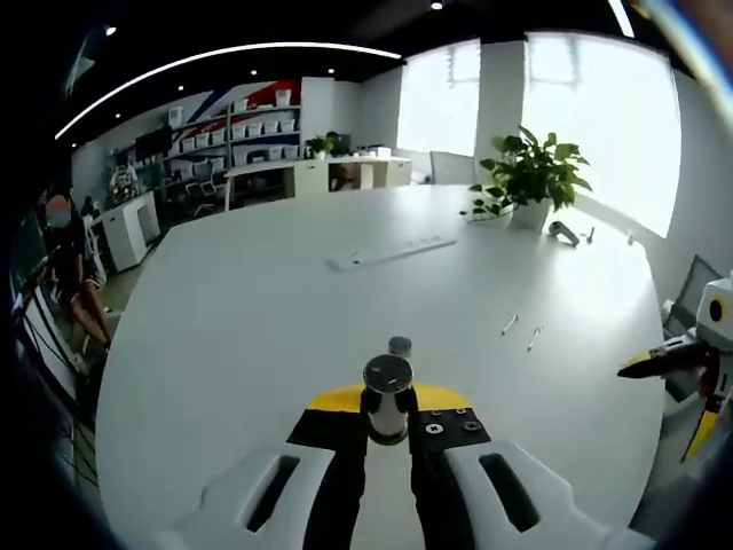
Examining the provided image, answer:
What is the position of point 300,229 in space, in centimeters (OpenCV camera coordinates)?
(-20.6, -12.5, 56.8)

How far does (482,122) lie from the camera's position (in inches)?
89.96

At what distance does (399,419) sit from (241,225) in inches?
27.21

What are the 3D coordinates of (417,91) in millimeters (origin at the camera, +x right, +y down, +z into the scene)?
(552, -3126, 3091)

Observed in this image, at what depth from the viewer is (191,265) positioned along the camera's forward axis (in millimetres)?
400

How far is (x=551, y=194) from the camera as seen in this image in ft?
1.909

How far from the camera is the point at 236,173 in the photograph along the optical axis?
2.055m

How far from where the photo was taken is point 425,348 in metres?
0.274

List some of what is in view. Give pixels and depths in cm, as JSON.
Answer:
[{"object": "metal pin", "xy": [393, 380], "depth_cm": 9.4}]

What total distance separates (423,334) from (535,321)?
18.6 cm

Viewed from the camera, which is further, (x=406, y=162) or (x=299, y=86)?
(x=299, y=86)

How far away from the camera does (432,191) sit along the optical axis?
1.049m

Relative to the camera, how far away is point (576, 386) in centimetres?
21.1

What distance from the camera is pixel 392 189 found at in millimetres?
1035

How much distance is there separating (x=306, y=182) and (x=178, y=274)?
2462mm

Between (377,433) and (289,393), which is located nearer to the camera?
(377,433)

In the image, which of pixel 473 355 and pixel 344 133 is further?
pixel 344 133

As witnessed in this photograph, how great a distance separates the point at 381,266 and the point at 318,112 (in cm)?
529.1
